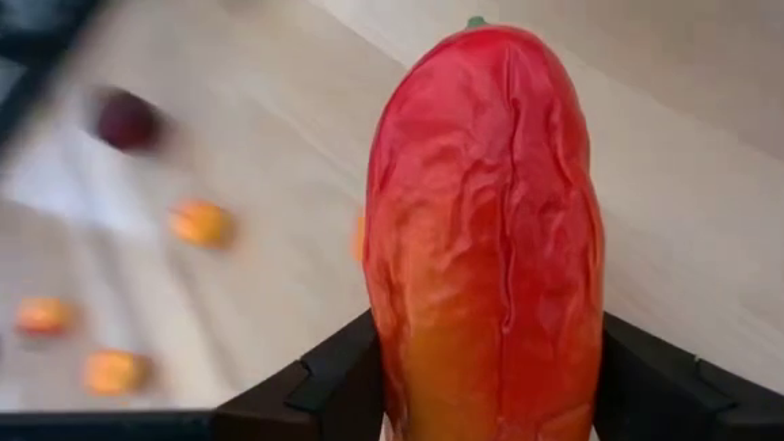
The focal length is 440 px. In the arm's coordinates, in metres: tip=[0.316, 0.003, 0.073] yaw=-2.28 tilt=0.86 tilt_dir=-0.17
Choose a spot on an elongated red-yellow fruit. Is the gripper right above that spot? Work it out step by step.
Elongated red-yellow fruit: at (483, 228)
Where the gripper would land: (478, 320)
Gap right in the image ≈ 0.018 m
Gap up in the image ≈ 0.009 m
Image right, in the arm's axes = (cos(yaw), sin(yaw)) = (cos(-2.28), sin(-2.28)) = (-0.651, -0.759)
Image up, in the arm's axes = (-sin(yaw), cos(yaw)) = (0.759, -0.651)
Move = gap right * image right + gap up * image up = 0.018 * (-0.651, -0.759) + 0.009 * (0.759, -0.651) = (-0.005, -0.020) m
New position = tip + move = (0.316, 0.003) + (-0.005, -0.020) = (0.311, -0.017) m
Distance to move = sqrt((-0.005)^2 + (-0.020)^2) = 0.021 m
Lined up (within 0.02 m)? 0.021 >= 0.02, so no
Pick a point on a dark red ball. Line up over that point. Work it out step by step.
Dark red ball: at (128, 120)
Where the gripper would land: (478, 320)
Gap right in the image ≈ -0.287 m
Gap up in the image ≈ 0.175 m
Image right, in the arm's axes = (cos(yaw), sin(yaw)) = (cos(-2.28), sin(-2.28)) = (-0.651, -0.759)
Image up, in the arm's axes = (-sin(yaw), cos(yaw)) = (0.759, -0.651)
Move = gap right * image right + gap up * image up = -0.287 * (-0.651, -0.759) + 0.175 * (0.759, -0.651) = (0.320, 0.104) m
New position = tip + move = (0.316, 0.003) + (0.320, 0.104) = (0.636, 0.107) m
Distance to move = sqrt(0.320^2 + 0.104^2) = 0.336 m
Lined up before the move (within 0.02 m)? 0.336 >= 0.02, so no
